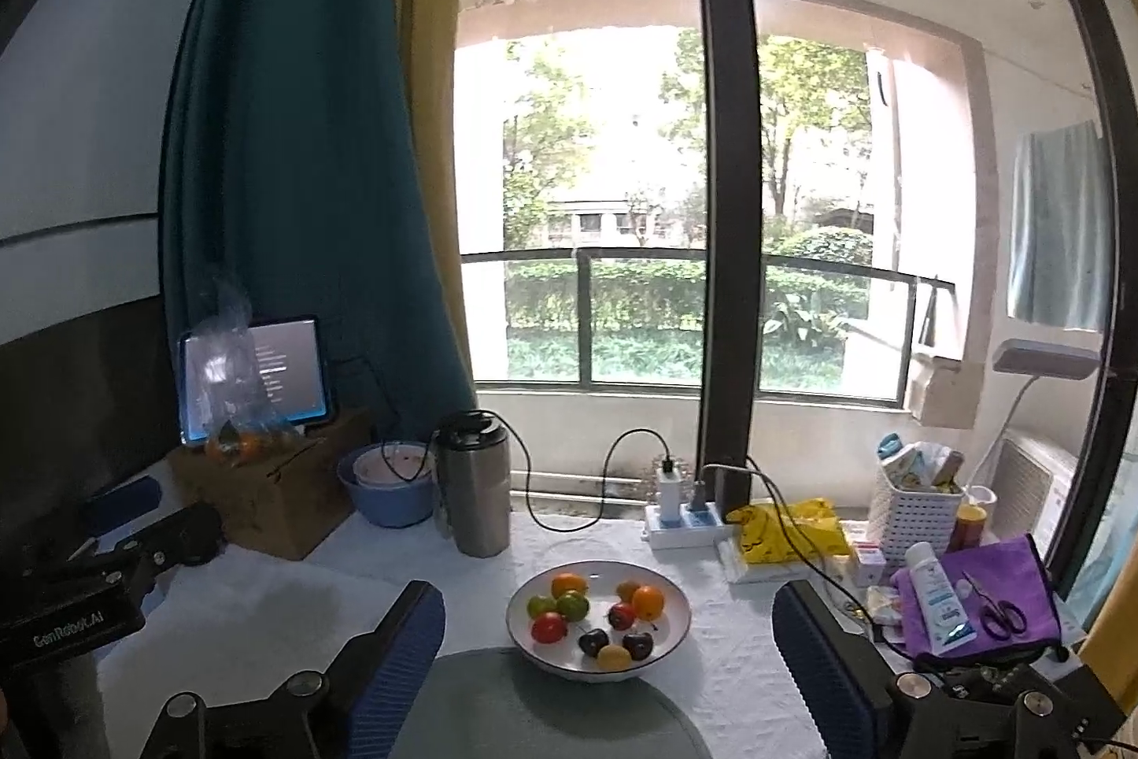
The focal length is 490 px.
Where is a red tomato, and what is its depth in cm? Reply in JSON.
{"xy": [548, 627], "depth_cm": 43.4}
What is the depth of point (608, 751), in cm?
32.9
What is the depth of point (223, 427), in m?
0.482
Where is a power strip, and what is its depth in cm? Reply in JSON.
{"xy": [685, 523], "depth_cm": 61.6}
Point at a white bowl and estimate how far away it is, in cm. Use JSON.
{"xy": [677, 605], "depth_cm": 47.0}
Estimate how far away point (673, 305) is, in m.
2.091
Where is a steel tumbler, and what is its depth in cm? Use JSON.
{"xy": [474, 489], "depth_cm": 55.1}
